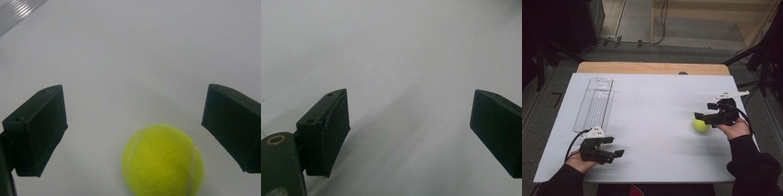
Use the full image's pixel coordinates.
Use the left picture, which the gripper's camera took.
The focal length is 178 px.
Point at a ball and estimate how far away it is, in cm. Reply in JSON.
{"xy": [162, 161], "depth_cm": 12.7}
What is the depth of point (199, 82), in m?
0.215
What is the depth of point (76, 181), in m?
0.188
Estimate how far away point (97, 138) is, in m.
0.207
